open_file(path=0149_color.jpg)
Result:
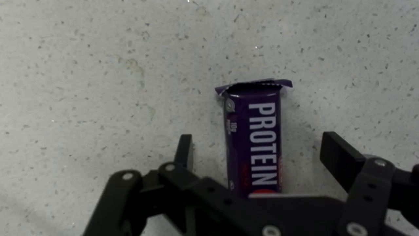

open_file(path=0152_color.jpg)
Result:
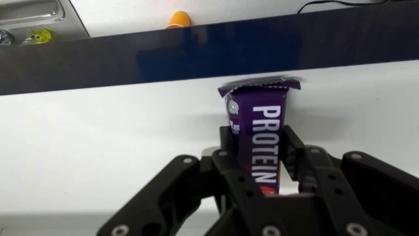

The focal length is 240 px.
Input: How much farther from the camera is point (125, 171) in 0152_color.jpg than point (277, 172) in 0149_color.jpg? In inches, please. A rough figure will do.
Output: 4 in
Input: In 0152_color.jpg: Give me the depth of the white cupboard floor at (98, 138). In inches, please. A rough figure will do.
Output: about 8 in
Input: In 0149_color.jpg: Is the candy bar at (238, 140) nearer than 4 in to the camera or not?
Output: nope
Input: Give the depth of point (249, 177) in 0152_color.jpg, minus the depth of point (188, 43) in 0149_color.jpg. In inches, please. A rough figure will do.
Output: -3 in
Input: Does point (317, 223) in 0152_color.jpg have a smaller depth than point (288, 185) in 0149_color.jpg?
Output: yep
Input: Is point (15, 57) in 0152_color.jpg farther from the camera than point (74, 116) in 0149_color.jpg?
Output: yep
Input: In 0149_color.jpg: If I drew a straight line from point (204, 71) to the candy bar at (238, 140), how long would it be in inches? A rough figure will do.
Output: about 2 in
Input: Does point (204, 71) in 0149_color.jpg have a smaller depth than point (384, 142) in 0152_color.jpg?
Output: yep
